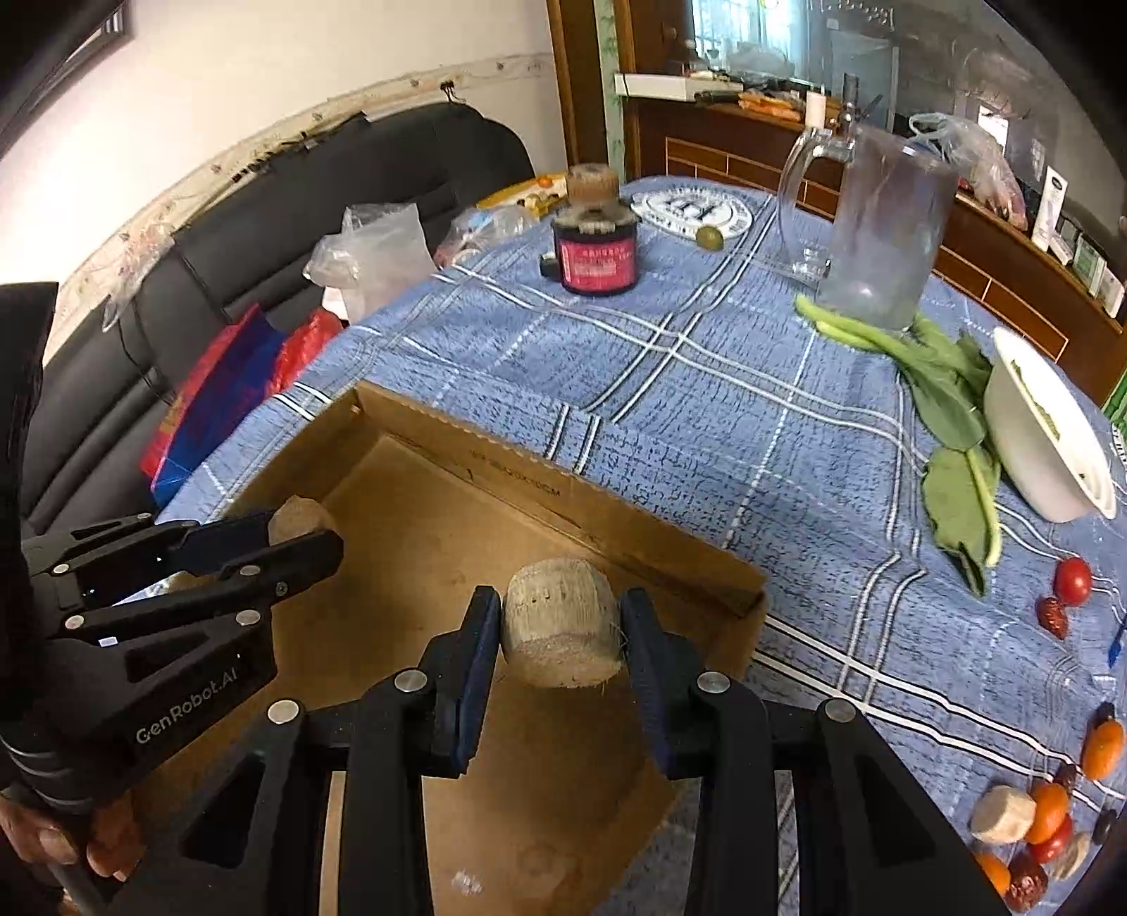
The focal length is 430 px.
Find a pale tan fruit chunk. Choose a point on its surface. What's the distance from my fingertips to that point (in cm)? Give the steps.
Where the fingertips would meet: pixel (560, 604), depth ≈ 12.9 cm
Pale tan fruit chunk: pixel (561, 621), depth ≈ 10.5 cm
Ahead = object depth - fingertip depth = 10.5 - 12.9 = -2.4 cm
Right of the fingertips ≈ 0.0 cm
Down from the fingertips ≈ -0.2 cm
Straight-line distance = sqrt(ahead^2 + right^2 + down^2) = sqrt((-2.4)^2 + 0.0^2 + (-0.2)^2) = 2.4 cm
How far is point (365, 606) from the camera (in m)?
0.17
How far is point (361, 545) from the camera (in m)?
0.18
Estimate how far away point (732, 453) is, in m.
0.19
